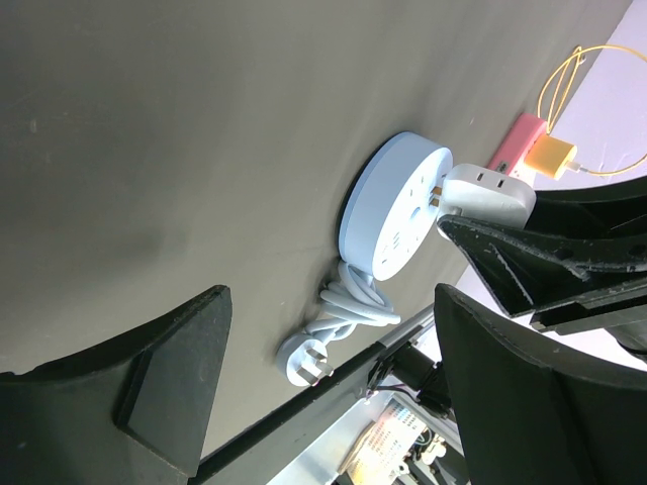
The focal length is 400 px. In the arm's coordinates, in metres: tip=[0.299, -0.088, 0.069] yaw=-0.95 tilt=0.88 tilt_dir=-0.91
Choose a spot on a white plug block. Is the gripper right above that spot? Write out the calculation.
White plug block: pixel (477, 192)
Going straight down, the gripper lands at: (232, 226)
Error right in the image ~ 0.133 m
Error up in the image ~ -0.036 m, after correcting for the viewing angle (in raw pixels, the point is above the landing spot)
Image right, in the arm's axes = (cos(yaw), sin(yaw)) = (cos(-0.95), sin(-0.95)) = (0.582, -0.813)
Image up, in the arm's axes = (-sin(yaw), cos(yaw)) = (0.813, 0.582)
Move = error right * image right + error up * image up = 0.133 * (0.582, -0.813) + (-0.036) * (0.813, 0.582) = (0.048, -0.129) m
Goal = tip + move = (0.299, -0.088) + (0.048, -0.129) = (0.347, -0.217) m
Distance to move = sqrt(0.048**2 + (-0.129)**2) = 0.138 m
Lined up (within 0.02 m)? 0.138 >= 0.02, so no
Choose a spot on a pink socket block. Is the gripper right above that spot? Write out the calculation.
Pink socket block: pixel (529, 126)
Going straight down, the gripper lands at: (232, 226)
Error right in the image ~ 0.419 m
Error up in the image ~ -0.143 m, after correcting for the viewing angle (in raw pixels, the point is above the landing spot)
Image right, in the arm's axes = (cos(yaw), sin(yaw)) = (cos(-0.95), sin(-0.95)) = (0.582, -0.813)
Image up, in the arm's axes = (-sin(yaw), cos(yaw)) = (0.813, 0.582)
Move = error right * image right + error up * image up = 0.419 * (0.582, -0.813) + (-0.143) * (0.813, 0.582) = (0.128, -0.424) m
Goal = tip + move = (0.299, -0.088) + (0.128, -0.424) = (0.427, -0.512) m
Distance to move = sqrt(0.128**2 + (-0.424)**2) = 0.443 m
Lined up (within 0.02 m)? 0.443 >= 0.02, so no
